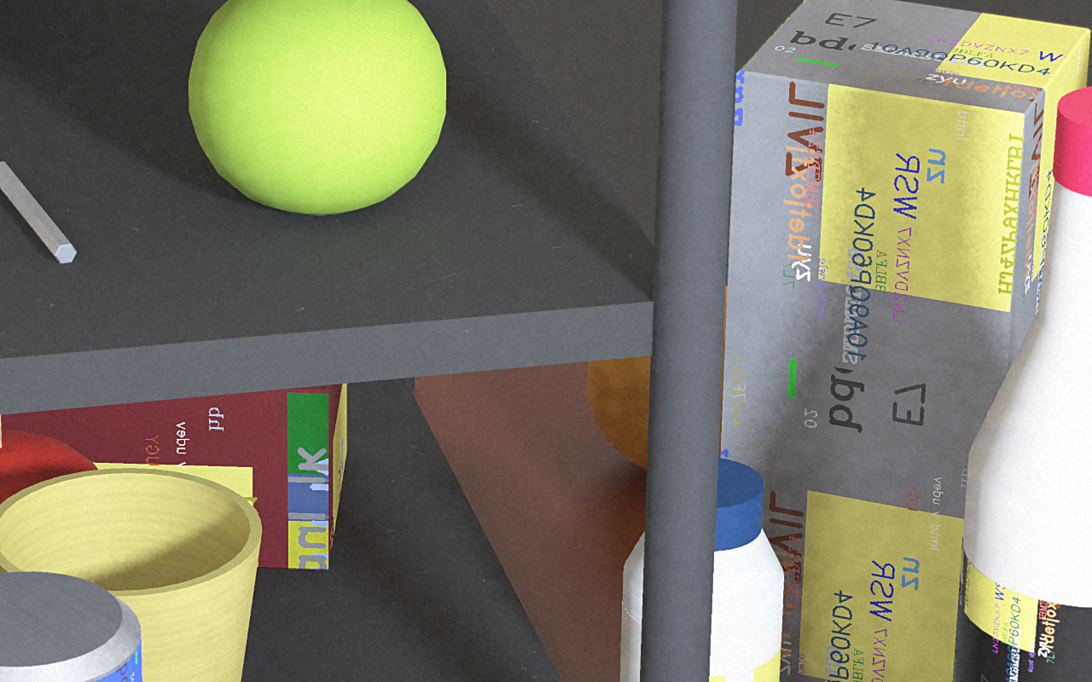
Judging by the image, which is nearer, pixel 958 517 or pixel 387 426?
pixel 958 517

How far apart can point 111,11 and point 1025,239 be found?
0.262 metres

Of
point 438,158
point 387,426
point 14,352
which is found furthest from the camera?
point 387,426

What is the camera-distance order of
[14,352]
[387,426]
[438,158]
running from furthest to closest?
[387,426] → [438,158] → [14,352]

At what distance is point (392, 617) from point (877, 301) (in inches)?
6.87

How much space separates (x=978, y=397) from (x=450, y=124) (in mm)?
161

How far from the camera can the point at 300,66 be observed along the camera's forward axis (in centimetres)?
103.2

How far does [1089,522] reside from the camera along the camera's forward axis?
1014 mm

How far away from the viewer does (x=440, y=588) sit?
4.059 feet

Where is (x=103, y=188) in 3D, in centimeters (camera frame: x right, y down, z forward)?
(-11.1, -3.8, 108.0)

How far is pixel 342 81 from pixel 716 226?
0.098 meters

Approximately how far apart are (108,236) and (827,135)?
203 mm

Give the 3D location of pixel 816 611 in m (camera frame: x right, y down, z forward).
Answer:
(0.075, 0.076, 1.197)

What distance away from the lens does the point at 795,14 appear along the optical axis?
117.9cm

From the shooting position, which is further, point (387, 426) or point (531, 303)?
point (387, 426)

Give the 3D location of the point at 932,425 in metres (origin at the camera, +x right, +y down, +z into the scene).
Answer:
(0.105, 0.023, 1.160)

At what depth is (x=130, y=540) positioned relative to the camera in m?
1.129

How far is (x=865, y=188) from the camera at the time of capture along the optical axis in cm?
114.0

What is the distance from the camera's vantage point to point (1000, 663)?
104.0cm

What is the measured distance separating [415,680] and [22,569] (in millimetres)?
130

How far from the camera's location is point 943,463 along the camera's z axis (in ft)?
3.818

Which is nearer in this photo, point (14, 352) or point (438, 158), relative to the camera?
point (14, 352)

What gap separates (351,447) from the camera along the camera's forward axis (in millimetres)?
1319
